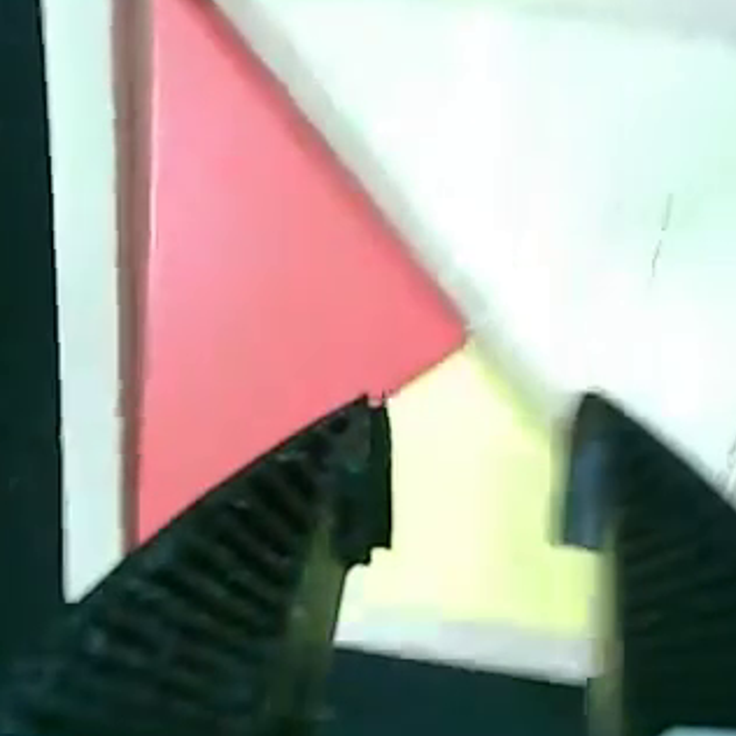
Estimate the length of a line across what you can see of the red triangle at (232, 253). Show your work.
Real span ≈ 4.4 cm
Edge pixels: (136, 253), (410, 255)
Apparent span = sqrt((410 - 136)^2 + (255 - 253)^2) = 274 px
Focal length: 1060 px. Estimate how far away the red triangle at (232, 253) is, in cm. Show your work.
Distance from the camera = focal length * real span / apparent span = 1060 * 4.4 / 274 = 17.0 cm
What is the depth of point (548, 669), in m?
0.196
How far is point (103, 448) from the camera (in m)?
0.178
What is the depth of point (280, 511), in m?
0.108
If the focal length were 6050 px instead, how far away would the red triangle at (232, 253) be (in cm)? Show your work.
Distance from the camera = focal length * real span / apparent span = 6050 * 4.4 / 274 = 97.2 cm
